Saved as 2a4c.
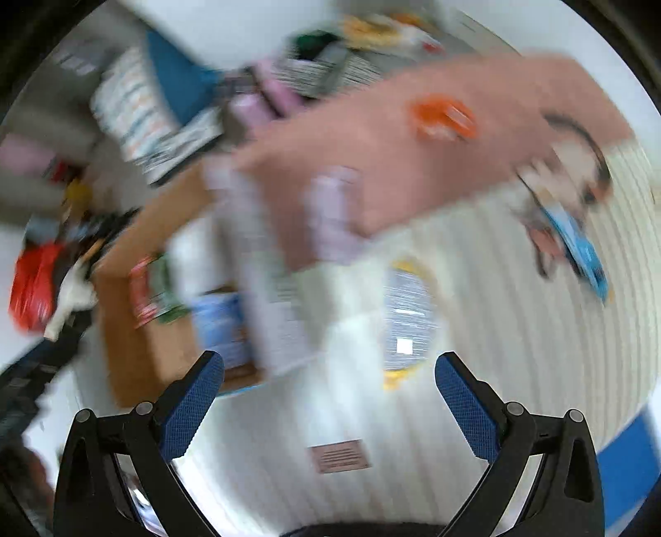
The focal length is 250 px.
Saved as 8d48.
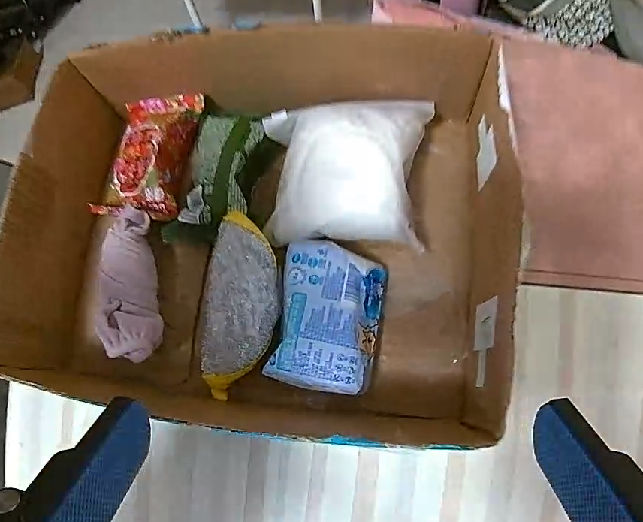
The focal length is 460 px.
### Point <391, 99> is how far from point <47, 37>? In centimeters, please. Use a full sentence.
Point <391, 99> lies at a distance from point <47, 37> of about 183.2 cm.

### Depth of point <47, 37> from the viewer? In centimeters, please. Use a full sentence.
From the viewpoint of this photo, point <47, 37> is 150.2 cm away.

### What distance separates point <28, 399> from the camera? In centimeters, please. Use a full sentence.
As far as I can tell, point <28, 399> is 36.0 cm from the camera.

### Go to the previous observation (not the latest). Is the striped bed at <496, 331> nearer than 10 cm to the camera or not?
no

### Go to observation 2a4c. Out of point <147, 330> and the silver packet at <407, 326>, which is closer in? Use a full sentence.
Weighing point <147, 330> against the silver packet at <407, 326> for camera distance, the nearer is the silver packet at <407, 326>.

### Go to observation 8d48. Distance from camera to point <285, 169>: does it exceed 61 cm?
no

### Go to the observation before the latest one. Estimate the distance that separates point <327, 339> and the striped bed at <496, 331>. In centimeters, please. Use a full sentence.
Between point <327, 339> and the striped bed at <496, 331>, the distance is 20.6 cm.

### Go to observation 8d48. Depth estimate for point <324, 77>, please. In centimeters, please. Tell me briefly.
From the lens, point <324, 77> is about 33.5 cm away.

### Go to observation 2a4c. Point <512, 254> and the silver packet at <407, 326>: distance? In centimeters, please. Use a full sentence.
The straight-line distance between point <512, 254> and the silver packet at <407, 326> is 16.0 cm.

